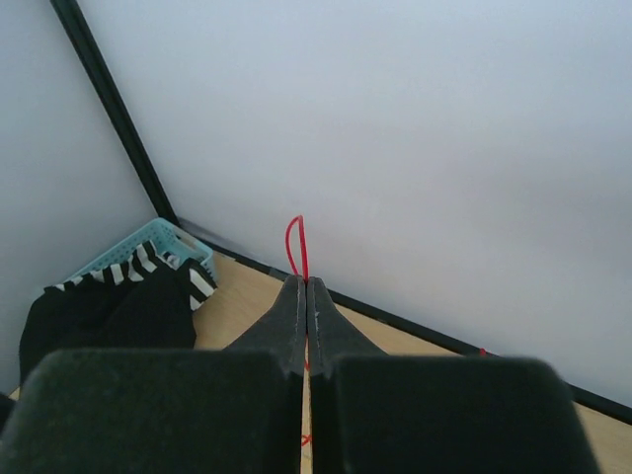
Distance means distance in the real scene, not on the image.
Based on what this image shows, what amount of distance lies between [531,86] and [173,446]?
44.7 centimetres

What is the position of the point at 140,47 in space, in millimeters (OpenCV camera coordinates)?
(-295, -318, 638)

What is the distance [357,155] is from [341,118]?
58 millimetres

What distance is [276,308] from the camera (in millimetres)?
107

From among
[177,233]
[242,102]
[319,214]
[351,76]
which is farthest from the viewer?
[177,233]

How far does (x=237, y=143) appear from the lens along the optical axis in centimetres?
67.4

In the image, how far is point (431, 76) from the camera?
1.391 ft

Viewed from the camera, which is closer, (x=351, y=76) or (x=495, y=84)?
(x=495, y=84)

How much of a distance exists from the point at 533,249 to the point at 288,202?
1.321 ft

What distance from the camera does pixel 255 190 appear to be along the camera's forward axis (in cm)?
73.9

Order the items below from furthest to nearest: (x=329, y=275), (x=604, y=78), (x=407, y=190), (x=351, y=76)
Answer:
1. (x=329, y=275)
2. (x=407, y=190)
3. (x=351, y=76)
4. (x=604, y=78)

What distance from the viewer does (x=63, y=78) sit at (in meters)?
0.695

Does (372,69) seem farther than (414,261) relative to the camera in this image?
No

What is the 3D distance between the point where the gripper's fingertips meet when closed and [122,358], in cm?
11.6

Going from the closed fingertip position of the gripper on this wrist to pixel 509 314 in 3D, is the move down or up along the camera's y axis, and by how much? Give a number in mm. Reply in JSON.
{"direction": "down", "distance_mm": 101}

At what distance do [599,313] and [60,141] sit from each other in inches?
36.78

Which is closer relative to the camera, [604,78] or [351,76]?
[604,78]

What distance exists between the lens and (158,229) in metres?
0.915

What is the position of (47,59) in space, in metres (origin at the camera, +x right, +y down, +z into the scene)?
(-0.469, -0.312, 0.665)

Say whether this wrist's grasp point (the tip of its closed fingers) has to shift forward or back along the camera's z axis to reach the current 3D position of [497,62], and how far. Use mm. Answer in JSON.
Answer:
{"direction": "forward", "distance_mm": 232}

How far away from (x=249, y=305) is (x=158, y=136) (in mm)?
393

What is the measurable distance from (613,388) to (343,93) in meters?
0.613

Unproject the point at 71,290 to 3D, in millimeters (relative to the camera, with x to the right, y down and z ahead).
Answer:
(-472, 98, 736)

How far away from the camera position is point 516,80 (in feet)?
1.255

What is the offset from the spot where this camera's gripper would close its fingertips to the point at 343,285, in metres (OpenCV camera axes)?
(0.057, 0.078, 0.655)

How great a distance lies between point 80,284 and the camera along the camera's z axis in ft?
2.588

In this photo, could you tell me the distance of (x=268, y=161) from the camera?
0.664 metres
